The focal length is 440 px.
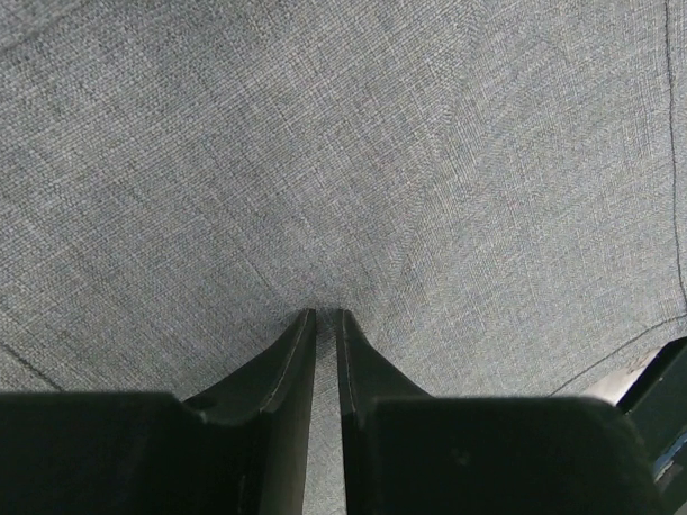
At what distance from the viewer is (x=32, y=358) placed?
125mm

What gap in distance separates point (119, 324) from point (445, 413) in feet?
0.403

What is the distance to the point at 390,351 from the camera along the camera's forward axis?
16.8 centimetres

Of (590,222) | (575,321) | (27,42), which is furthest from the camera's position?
(575,321)

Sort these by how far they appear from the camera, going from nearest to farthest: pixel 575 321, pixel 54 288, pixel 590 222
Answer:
pixel 54 288, pixel 590 222, pixel 575 321

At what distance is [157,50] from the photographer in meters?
0.108

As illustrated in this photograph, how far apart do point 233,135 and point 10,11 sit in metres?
0.053

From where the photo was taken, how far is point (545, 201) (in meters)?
0.165

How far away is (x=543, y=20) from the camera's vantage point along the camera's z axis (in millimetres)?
137

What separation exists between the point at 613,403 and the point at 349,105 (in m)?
0.220

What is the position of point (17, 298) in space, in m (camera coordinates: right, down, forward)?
(-0.089, 0.011, 0.118)

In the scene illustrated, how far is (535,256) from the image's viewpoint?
0.572ft

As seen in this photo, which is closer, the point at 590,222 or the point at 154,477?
the point at 154,477

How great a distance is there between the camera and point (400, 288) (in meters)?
0.159

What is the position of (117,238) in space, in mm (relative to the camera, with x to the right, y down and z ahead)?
(-62, -5, 121)

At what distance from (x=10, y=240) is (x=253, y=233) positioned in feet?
0.205

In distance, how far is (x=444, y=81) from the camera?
135 millimetres

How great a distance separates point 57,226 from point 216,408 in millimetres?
80

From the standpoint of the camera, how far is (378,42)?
124mm

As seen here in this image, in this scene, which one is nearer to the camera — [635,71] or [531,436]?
[531,436]

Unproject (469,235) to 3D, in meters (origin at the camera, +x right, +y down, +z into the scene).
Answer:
(0.046, -0.008, 0.160)

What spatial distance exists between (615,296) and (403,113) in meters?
0.139

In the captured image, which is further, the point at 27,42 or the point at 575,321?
the point at 575,321
